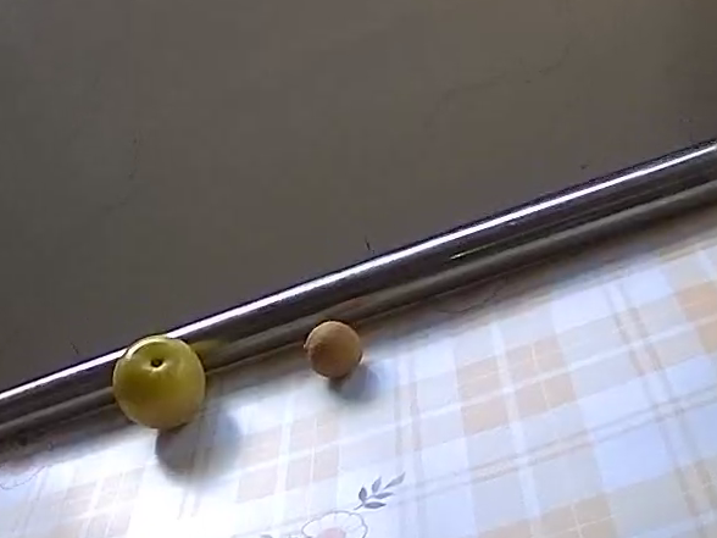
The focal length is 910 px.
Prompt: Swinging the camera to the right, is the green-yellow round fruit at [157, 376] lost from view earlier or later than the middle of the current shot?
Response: earlier

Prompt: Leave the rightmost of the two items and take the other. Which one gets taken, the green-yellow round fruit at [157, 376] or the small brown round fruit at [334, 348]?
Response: the green-yellow round fruit

